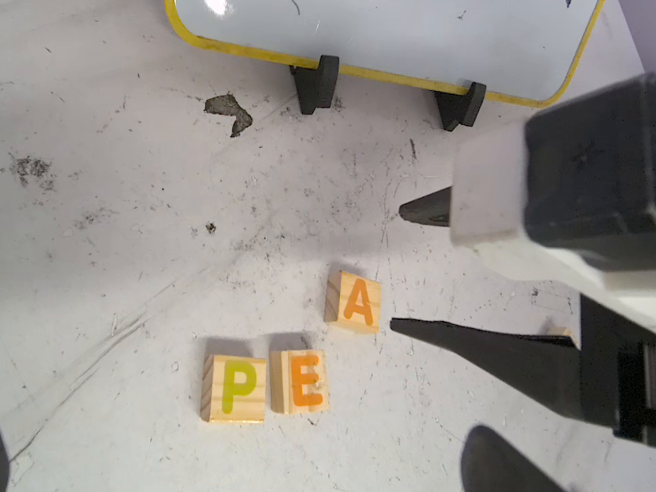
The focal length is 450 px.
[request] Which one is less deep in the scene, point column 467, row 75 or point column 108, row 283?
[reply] point column 108, row 283
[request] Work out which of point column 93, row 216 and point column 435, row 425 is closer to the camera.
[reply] point column 93, row 216
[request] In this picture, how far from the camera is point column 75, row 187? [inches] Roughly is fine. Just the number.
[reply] 8
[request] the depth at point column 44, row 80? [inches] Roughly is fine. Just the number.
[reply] 8
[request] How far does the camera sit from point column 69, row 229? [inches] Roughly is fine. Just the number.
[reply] 8
